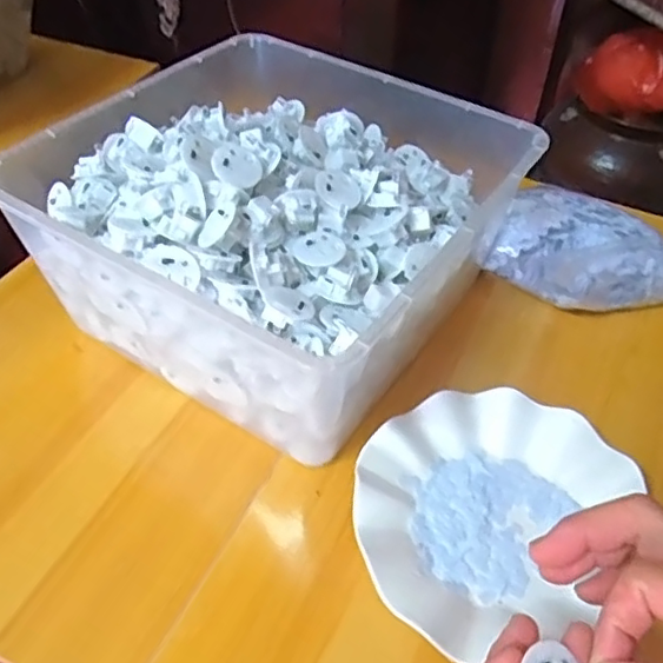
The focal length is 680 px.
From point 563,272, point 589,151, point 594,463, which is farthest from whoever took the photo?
point 589,151

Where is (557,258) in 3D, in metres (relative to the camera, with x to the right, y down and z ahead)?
(0.189, -0.061, 0.562)

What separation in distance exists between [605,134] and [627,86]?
10.2cm

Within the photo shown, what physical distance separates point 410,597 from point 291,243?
0.22 m

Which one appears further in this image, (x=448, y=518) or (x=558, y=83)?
(x=558, y=83)

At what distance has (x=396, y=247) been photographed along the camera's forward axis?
1.469 feet

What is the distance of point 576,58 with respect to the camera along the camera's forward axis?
1273 millimetres

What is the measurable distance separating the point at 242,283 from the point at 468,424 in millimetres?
186

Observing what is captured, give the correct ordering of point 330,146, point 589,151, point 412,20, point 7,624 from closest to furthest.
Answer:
point 7,624 → point 330,146 → point 589,151 → point 412,20

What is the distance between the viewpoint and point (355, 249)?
0.45 metres

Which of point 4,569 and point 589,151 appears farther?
point 589,151

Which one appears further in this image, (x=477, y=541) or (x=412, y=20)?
(x=412, y=20)

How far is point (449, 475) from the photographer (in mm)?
455

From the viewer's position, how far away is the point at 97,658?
15.08 inches

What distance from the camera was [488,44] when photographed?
1.30 meters

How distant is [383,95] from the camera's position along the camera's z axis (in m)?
0.57

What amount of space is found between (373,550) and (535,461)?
0.13m

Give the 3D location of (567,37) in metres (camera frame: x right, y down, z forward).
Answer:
(0.439, -0.549, 1.240)

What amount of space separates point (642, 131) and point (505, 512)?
2.955 feet

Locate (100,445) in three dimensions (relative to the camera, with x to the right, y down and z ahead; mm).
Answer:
(-159, 79, 481)

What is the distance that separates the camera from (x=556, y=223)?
0.58 metres

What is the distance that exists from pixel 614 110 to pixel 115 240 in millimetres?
963

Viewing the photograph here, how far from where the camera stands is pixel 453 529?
0.43 metres
